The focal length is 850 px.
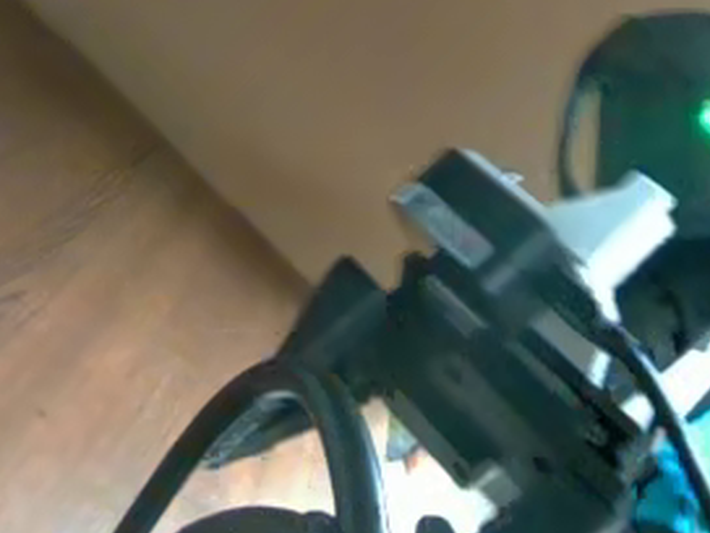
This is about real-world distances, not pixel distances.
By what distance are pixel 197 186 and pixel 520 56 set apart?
377 mm

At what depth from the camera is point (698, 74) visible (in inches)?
9.64

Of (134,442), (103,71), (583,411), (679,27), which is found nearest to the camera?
(583,411)

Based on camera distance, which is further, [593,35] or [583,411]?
[593,35]

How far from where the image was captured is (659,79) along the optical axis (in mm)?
252

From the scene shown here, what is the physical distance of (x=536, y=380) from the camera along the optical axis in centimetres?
24.8

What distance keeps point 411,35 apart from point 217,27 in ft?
0.67

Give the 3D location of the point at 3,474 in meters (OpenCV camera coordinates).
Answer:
(-0.212, 0.126, 0.521)

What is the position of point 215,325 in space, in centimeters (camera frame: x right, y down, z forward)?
(-13.0, 5.5, 80.0)

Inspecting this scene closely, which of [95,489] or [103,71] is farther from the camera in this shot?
[103,71]

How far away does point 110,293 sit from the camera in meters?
0.71

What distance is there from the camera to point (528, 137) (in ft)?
2.97

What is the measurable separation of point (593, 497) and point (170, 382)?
518 mm

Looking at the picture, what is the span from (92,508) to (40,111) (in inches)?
16.03

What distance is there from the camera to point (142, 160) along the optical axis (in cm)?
88.7

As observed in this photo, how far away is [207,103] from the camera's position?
3.079 ft

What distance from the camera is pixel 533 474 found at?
0.24 metres

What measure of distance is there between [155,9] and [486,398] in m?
0.77

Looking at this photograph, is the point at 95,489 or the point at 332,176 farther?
the point at 332,176

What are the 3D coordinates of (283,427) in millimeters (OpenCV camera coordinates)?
(-25, 55, 296)

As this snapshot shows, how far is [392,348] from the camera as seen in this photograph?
0.29 m

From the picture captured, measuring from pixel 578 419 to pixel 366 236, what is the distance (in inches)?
29.23

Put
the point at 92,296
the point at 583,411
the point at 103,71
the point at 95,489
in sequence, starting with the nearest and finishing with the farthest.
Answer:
the point at 583,411, the point at 95,489, the point at 92,296, the point at 103,71
